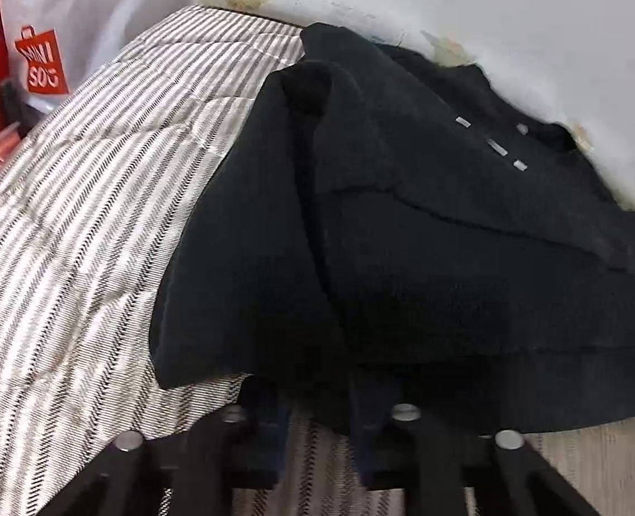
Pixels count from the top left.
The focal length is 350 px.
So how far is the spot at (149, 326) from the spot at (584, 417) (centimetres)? 21.6 cm.
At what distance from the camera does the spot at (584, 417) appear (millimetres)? 127 mm.
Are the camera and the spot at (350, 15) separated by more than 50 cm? No.
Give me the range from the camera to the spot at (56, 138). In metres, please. 0.147 m.
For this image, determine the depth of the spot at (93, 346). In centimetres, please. 10.3 cm.
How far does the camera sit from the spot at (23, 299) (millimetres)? 100 mm.
